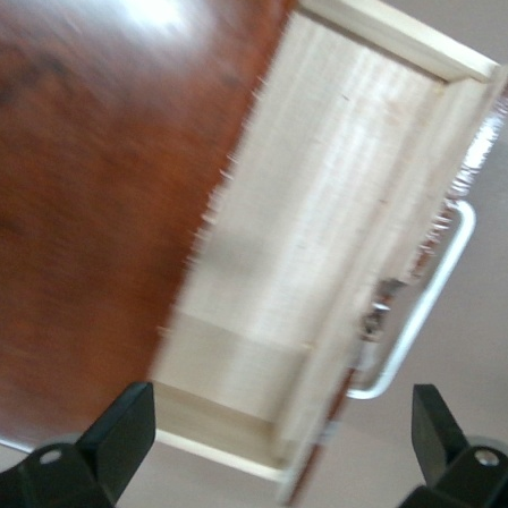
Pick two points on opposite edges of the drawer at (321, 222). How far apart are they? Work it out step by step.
Physical span ≈ 31.7 cm
Endpoints: (209, 457), (418, 22)
Span in pixels = √((418 − 209)² + (457 − 22)²) = 483 px
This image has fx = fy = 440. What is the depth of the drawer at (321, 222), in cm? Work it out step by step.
Depth = focal length × physical span / span in pixels = 440 × 31.7 / 483 = 28.9 cm
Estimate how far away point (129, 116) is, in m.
0.222
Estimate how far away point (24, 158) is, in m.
0.227
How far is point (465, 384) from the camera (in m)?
0.497
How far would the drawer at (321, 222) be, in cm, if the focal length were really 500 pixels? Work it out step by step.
Depth = focal length × physical span / span in pixels = 500 × 31.7 / 483 = 32.8 cm
